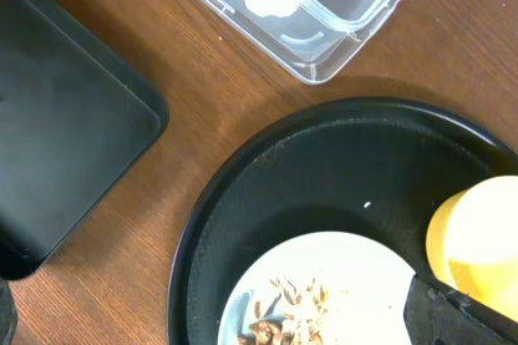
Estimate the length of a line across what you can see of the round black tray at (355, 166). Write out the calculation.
Physical size: about 31.2 cm
Edges: (170, 288), (486, 132)
Apparent size = sqrt((486 - 170)^2 + (288 - 132)^2) = 352 px
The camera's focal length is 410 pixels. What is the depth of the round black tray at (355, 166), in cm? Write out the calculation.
Distance = focal length * physical size / apparent size = 410 * 31.2 / 352 = 36.3 cm
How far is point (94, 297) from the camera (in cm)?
33.7
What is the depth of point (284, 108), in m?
0.370
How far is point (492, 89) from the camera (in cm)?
38.9
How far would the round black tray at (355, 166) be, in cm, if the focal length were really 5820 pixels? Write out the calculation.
Distance = focal length * physical size / apparent size = 5820 * 31.2 / 352 = 515.9 cm
